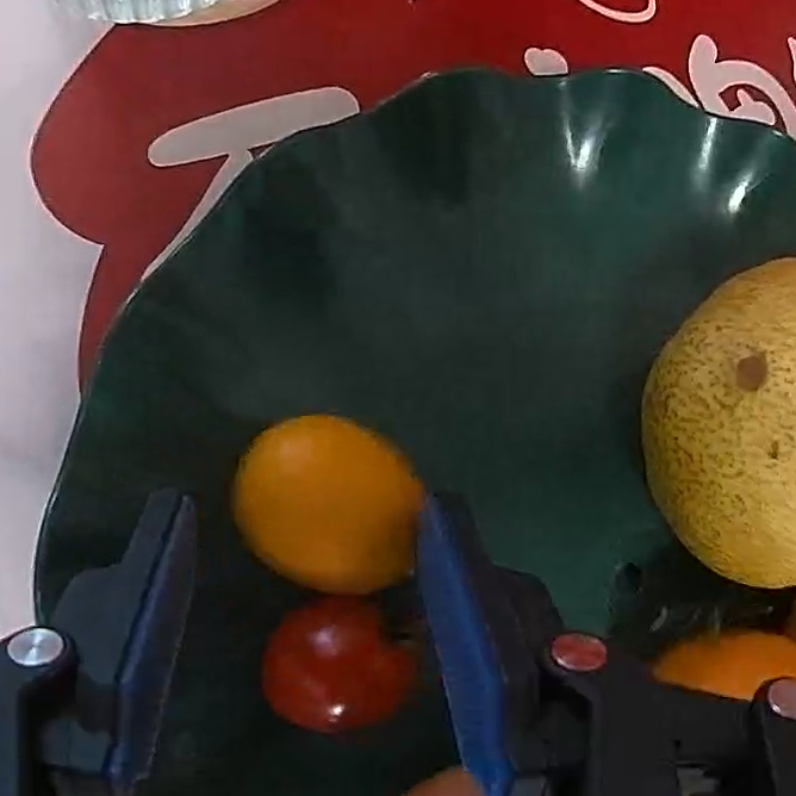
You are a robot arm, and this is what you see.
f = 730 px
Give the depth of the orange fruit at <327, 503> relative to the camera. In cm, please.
About 11.3cm.

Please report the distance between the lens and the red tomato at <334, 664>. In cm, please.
Looks like 12.0cm.

